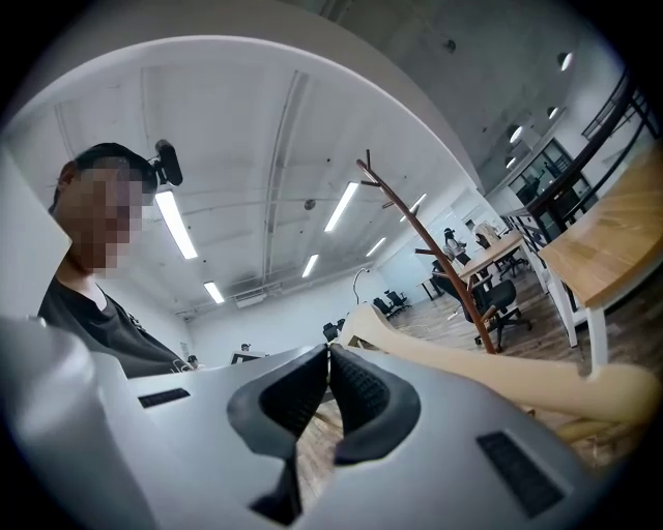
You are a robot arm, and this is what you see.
Question: Can you tell how far the surface at (356, 144) is from the camera?
(A) 1.43 metres
(B) 2.54 metres
(C) 4.52 metres
(D) 8.05 metres
Answer: B

Question: Taking the surface at (442, 323) as the closer one, how much farther is the surface at (297, 311)?
(A) 0.27 metres
(B) 1.23 metres
(C) 0.57 metres
(D) 2.63 metres
Answer: D

Question: Please give distance of the surface at (265, 204) from the surface at (297, 311).
(A) 6.04 metres
(B) 2.43 metres
(C) 3.83 metres
(D) 9.51 metres
Answer: C

Question: What is the distance between the surface at (362, 155) and the surface at (442, 323), measured point to point?
(A) 2.17 metres
(B) 6.81 metres
(C) 1.22 metres
(D) 3.84 metres
Answer: D

Question: Estimate the camera's range to the surface at (229, 190).
(A) 2.08 metres
(B) 0.38 metres
(C) 1.18 metres
(D) 0.67 metres
Answer: A

Question: What distance separates the surface at (265, 204) from the camera?
(A) 1.05 metres
(B) 1.68 metres
(C) 4.35 metres
(D) 2.71 metres
Answer: D

